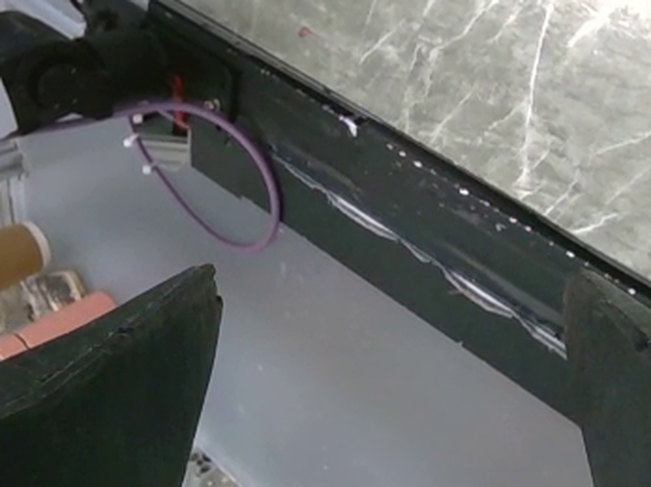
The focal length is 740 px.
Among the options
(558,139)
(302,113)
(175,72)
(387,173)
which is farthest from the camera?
(175,72)

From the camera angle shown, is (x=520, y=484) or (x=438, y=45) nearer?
(x=438, y=45)

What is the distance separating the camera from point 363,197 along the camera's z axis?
0.536 m

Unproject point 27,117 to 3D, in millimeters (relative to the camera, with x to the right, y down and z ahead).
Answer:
(-208, -90, 540)

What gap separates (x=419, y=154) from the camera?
1.604 ft

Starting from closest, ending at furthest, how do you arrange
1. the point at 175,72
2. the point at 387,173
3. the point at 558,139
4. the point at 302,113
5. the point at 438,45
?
1. the point at 558,139
2. the point at 438,45
3. the point at 387,173
4. the point at 302,113
5. the point at 175,72

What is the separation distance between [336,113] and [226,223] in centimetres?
19.0

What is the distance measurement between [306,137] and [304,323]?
17.4 cm

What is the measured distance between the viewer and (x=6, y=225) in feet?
3.380

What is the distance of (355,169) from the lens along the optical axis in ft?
1.745

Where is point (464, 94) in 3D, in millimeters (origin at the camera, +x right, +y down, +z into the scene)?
(85, -92, 443)

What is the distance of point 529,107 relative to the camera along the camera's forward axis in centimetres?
41.4

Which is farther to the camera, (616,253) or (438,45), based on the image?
(438,45)

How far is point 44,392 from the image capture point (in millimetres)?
91

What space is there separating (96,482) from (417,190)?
0.411 meters

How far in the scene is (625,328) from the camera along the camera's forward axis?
0.347 feet

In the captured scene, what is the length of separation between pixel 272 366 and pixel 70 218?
33.5cm

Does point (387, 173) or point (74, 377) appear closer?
point (74, 377)

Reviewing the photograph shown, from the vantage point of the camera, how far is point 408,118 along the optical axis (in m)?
0.482

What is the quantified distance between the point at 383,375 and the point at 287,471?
0.225 m

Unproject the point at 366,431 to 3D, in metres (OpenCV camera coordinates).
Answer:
(0.037, 0.162, 0.649)

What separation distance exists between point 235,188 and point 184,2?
6.23 inches

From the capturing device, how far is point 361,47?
0.486 metres
